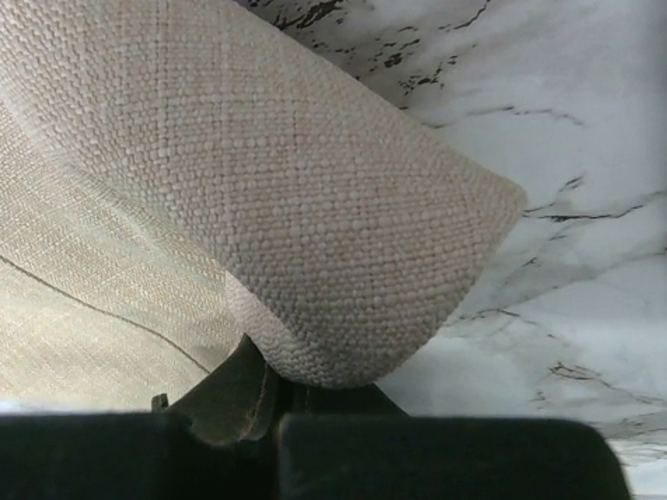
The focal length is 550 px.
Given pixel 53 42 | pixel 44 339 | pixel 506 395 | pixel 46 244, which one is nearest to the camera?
pixel 53 42

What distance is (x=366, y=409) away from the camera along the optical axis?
0.081 metres

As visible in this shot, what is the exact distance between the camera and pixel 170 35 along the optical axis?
8.1 centimetres

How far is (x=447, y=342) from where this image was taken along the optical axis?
0.162 metres

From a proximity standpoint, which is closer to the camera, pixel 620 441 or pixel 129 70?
pixel 129 70

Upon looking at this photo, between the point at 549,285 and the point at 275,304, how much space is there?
75 mm

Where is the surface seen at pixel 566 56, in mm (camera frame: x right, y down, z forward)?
(36, -30, 86)

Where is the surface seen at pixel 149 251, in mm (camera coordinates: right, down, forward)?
(-50, 0, 149)

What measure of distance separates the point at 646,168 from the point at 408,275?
0.170ft

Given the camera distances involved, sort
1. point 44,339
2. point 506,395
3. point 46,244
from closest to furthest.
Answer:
point 46,244, point 506,395, point 44,339

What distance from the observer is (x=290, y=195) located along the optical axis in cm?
8.2

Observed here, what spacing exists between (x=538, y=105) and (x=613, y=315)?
6.8 cm

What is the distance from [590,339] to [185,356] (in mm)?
130

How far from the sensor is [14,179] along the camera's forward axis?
138 mm

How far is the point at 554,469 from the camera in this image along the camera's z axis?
0.106 ft

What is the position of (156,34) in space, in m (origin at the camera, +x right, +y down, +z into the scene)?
(-0.026, -0.032, 0.081)

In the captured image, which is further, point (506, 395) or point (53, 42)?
point (506, 395)

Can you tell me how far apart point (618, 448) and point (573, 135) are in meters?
0.150

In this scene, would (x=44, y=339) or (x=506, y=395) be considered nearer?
(x=506, y=395)

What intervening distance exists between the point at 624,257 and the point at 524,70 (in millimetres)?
53

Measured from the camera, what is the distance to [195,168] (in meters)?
0.082

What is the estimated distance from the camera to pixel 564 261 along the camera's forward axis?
124mm

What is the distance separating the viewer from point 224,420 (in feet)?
0.247
